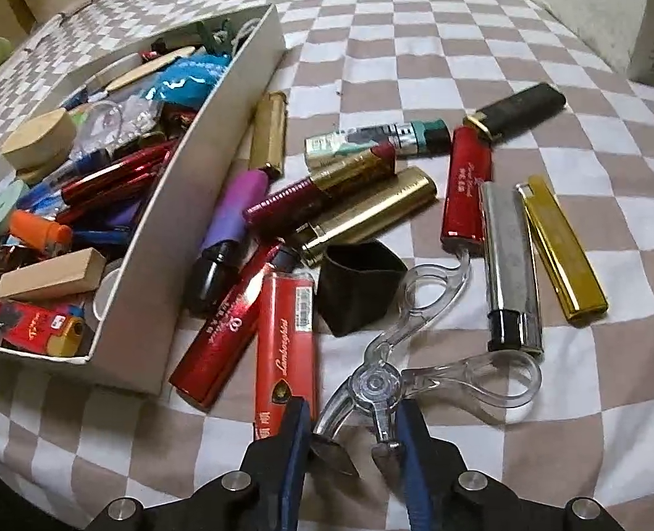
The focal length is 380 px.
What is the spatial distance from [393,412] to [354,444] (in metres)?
0.020

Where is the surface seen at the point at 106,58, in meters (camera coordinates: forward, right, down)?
(0.317, -0.238, -0.230)

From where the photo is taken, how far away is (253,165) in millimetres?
211

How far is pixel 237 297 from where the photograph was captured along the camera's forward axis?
6.31 inches

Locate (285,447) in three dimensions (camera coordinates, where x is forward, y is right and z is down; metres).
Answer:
(0.087, -0.011, 0.045)

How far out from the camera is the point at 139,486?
133 mm

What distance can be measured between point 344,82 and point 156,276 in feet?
0.608

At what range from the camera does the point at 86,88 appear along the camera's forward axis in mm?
287

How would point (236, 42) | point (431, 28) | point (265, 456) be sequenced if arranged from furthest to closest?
1. point (431, 28)
2. point (236, 42)
3. point (265, 456)

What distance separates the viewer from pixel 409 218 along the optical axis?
0.585ft

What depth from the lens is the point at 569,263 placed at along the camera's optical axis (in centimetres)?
13.8

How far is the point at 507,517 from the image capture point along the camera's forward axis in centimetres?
5.5

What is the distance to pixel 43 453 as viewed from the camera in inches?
5.92

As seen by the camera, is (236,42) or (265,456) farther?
(236,42)

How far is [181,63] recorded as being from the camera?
0.760 feet

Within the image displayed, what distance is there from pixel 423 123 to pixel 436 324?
12.2 cm

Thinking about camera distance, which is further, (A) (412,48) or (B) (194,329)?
(A) (412,48)

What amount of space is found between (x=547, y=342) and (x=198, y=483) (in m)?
0.149

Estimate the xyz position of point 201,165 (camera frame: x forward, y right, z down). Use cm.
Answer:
(18.8, -6.6, -5.3)

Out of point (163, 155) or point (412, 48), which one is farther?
point (412, 48)

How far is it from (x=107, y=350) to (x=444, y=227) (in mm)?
149

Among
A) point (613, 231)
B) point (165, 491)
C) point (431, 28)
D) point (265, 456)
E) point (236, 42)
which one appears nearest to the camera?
point (265, 456)

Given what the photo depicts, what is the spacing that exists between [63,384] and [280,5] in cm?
44.5
